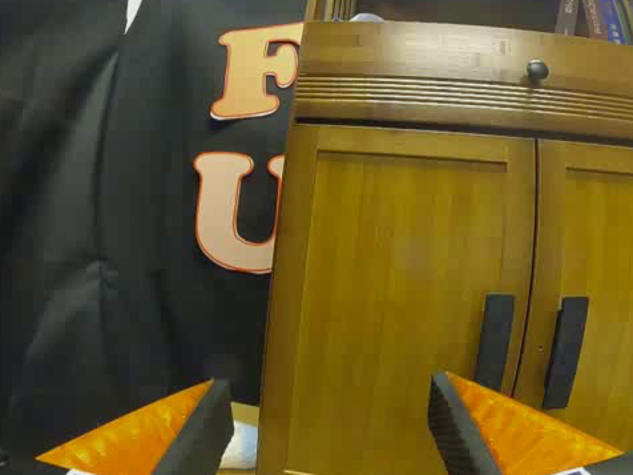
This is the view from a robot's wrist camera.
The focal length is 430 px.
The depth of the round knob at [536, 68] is 42.2 cm.
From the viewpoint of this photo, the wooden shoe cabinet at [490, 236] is 44.8 cm away.
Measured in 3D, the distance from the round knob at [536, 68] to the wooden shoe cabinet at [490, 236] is 23.7 cm.
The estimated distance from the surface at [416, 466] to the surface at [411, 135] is 47.7 cm.
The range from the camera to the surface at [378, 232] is 47.6 cm.
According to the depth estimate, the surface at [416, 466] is 47.1 cm from the camera.
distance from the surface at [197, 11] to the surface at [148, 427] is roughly 132.3 cm
